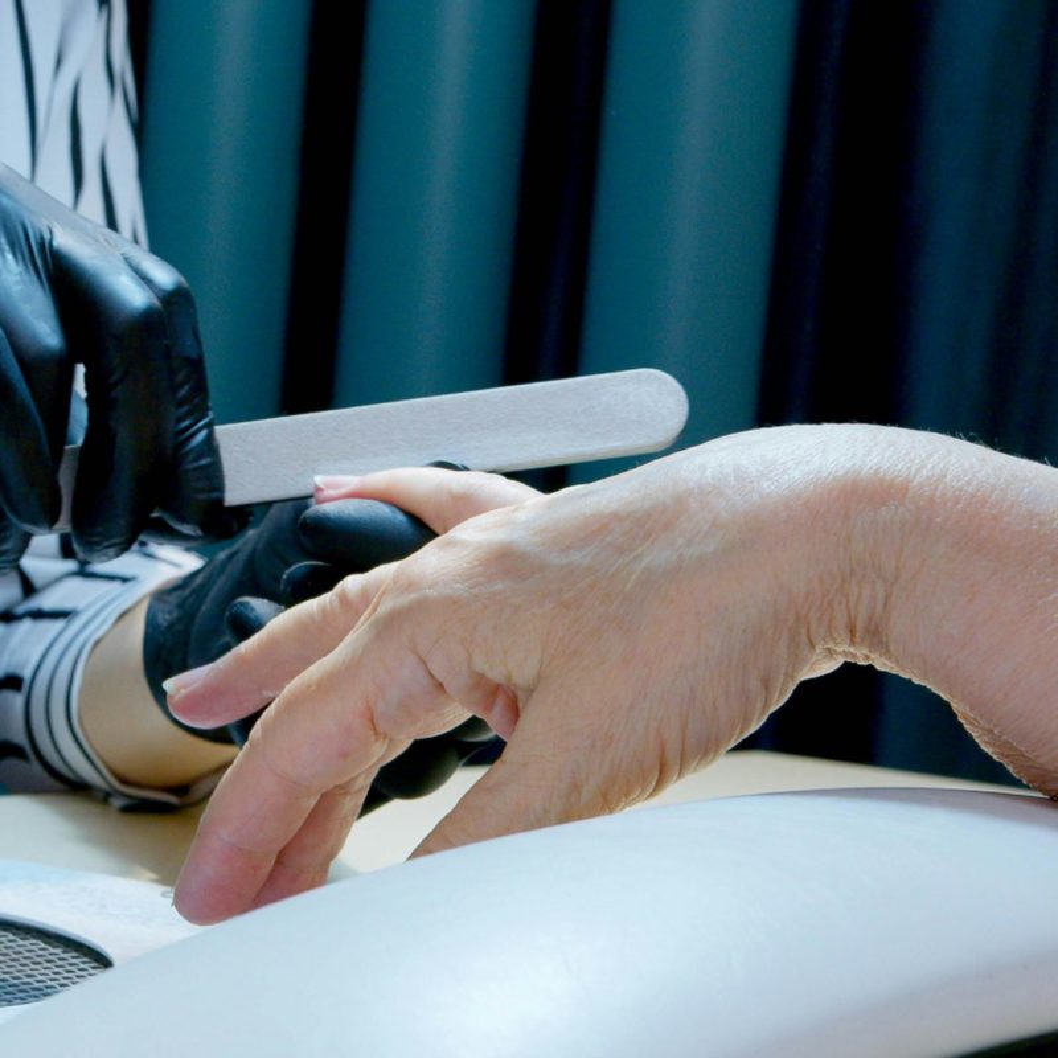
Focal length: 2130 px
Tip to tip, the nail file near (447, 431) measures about 6.3in.
